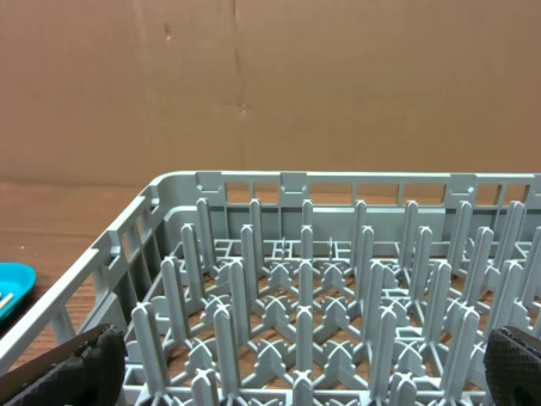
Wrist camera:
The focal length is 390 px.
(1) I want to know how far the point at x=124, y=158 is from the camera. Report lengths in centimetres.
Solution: About 66.6 centimeters.
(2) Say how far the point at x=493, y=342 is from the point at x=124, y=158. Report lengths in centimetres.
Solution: About 65.7 centimeters.
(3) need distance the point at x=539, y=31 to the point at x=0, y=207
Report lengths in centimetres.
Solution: About 81.9 centimeters.
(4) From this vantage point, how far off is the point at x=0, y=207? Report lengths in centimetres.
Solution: About 62.7 centimeters.
